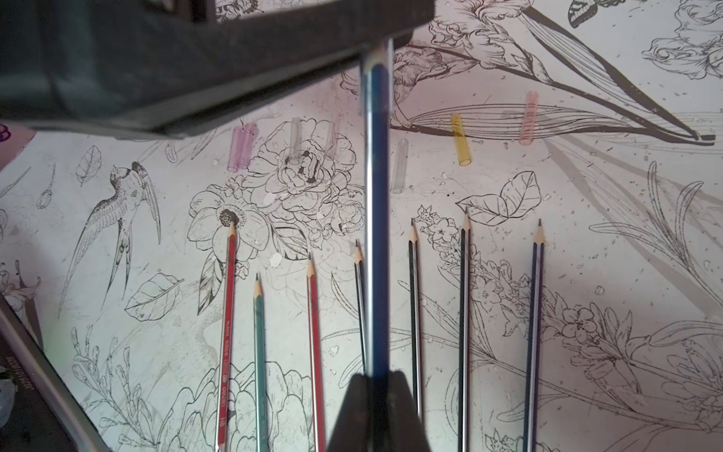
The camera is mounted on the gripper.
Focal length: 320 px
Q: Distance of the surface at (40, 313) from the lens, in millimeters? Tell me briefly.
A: The surface at (40, 313) has a depth from the camera of 324 millimeters.
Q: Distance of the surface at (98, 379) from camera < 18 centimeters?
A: no
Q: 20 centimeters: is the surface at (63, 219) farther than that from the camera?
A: yes
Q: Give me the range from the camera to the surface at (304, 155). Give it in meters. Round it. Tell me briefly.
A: The distance between the lens and the surface at (304, 155) is 0.31 meters.
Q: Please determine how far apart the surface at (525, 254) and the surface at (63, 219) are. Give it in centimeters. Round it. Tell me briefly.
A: distance from the surface at (525, 254) to the surface at (63, 219) is roughly 46 centimeters
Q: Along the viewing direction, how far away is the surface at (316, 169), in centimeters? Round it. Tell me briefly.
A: The depth of the surface at (316, 169) is 30 centimeters.
